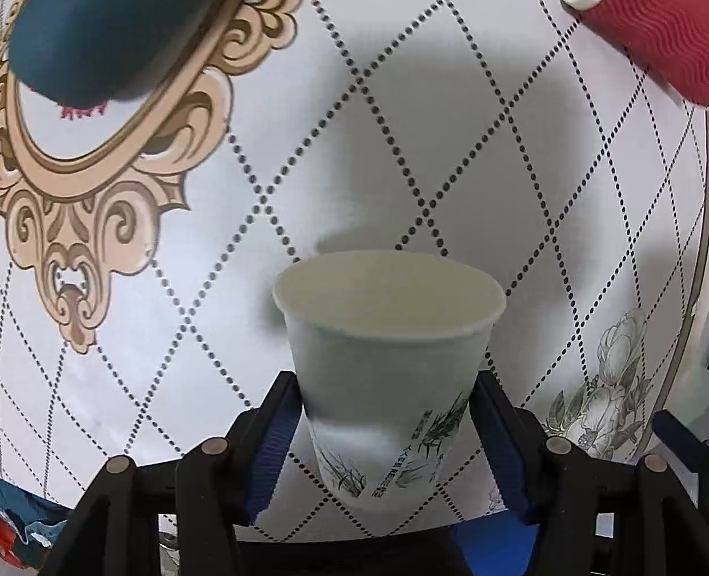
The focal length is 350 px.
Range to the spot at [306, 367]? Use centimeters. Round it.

~10 cm

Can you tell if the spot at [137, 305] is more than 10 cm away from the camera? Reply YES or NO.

YES

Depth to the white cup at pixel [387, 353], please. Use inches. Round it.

~3 in

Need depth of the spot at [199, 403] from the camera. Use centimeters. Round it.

~16 cm

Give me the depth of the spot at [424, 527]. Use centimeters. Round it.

~20 cm

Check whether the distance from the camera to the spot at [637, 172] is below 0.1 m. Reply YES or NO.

NO

